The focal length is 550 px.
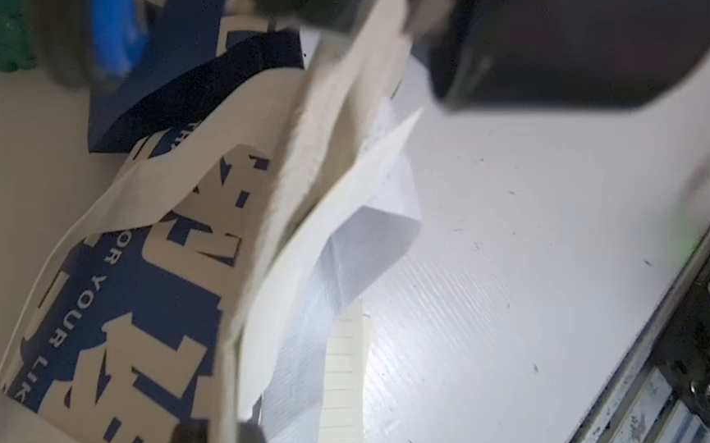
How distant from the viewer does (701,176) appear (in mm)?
574

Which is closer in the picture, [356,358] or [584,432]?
[356,358]

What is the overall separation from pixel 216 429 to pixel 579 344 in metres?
0.43

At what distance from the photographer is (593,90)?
0.07 m

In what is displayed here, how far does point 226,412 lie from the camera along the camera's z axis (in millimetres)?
88

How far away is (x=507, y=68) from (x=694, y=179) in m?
0.57

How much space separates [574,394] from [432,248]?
14.6 cm

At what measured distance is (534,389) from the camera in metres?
0.45

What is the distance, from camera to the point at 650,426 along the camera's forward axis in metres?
0.50

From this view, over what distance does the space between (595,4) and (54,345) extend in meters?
0.17

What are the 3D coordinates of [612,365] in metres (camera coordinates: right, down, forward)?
(0.183, 0.096, 0.491)

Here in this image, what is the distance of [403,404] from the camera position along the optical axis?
39.6 cm

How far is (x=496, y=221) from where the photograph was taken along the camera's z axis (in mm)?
455

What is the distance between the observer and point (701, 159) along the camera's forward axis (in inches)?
22.75

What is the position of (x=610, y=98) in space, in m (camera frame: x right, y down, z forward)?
(0.029, -0.014, 0.072)

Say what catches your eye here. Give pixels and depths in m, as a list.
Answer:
- navy-and-white bag (115, 334): 0.161 m
